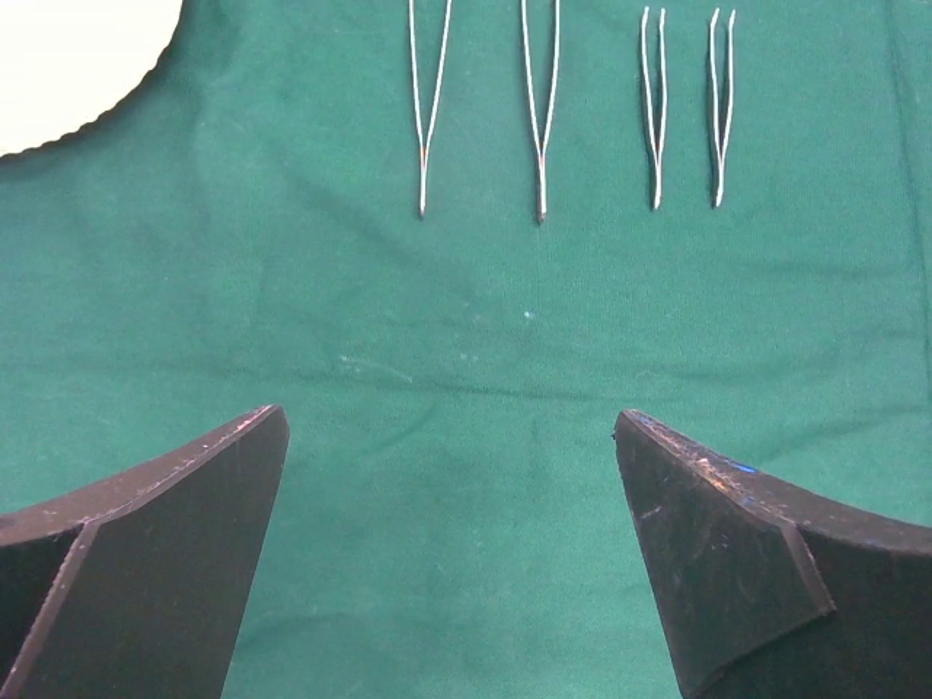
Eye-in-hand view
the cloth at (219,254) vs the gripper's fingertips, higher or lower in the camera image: higher
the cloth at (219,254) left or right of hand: left
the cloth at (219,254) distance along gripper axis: 10.7 cm
